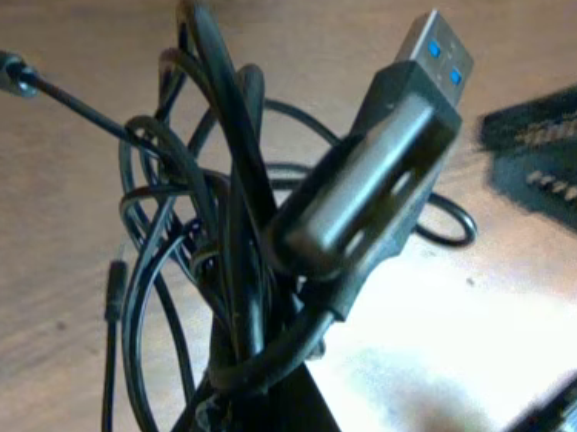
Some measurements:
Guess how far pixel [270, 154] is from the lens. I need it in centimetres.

I'd estimate 32.0 cm.

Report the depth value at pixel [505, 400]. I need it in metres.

The camera is 0.545 m from pixel [505, 400].

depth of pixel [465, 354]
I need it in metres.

Close to 0.486 m.

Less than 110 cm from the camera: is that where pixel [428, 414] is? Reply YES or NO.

YES.

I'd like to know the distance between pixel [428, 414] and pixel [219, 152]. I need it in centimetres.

I get 32.4 cm.

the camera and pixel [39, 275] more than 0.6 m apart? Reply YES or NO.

NO.

